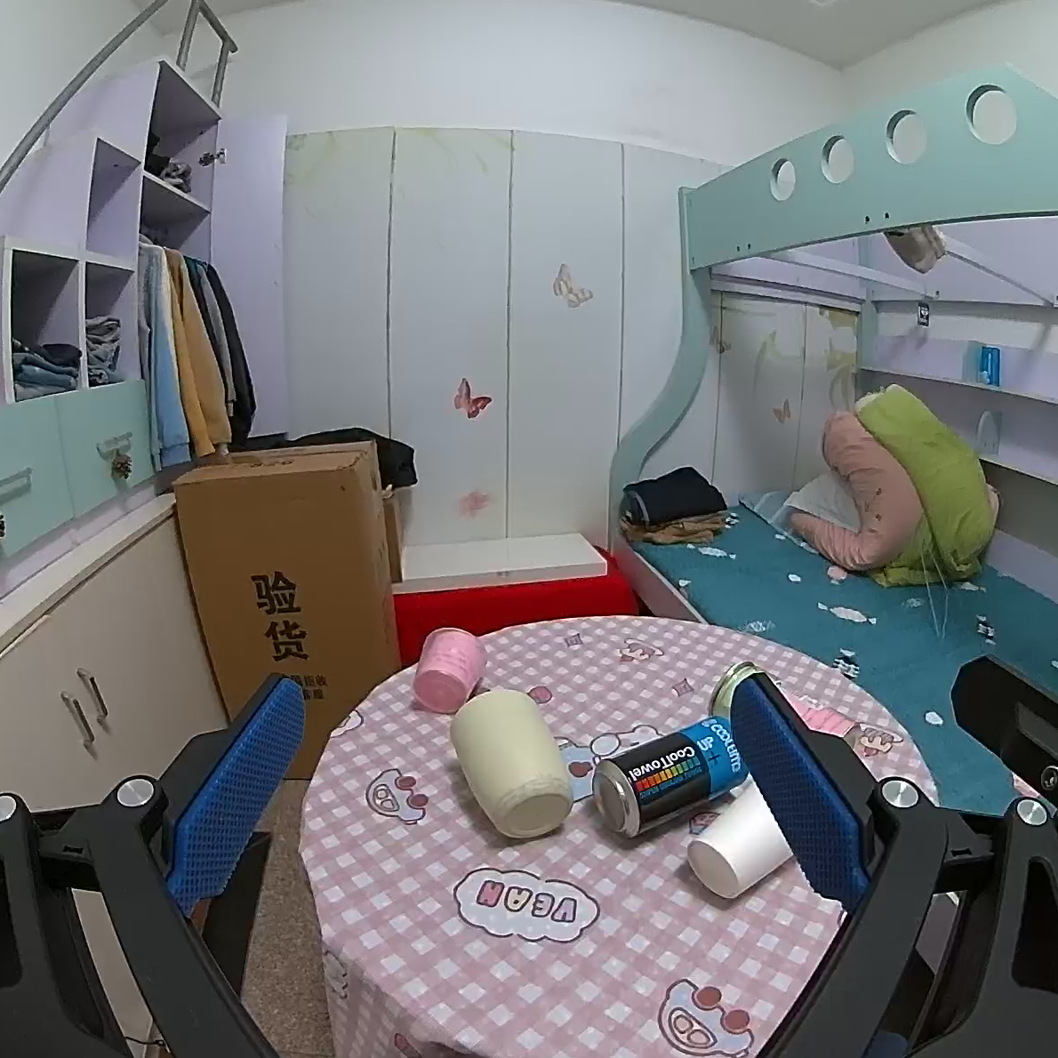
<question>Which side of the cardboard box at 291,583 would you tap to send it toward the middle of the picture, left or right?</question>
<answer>Left</answer>
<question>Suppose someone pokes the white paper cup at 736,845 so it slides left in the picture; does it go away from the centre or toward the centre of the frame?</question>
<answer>Toward the centre</answer>
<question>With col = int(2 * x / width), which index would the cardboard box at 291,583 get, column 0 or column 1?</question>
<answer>Column 0</answer>
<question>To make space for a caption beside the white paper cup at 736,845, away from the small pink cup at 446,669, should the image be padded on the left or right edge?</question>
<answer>Right</answer>
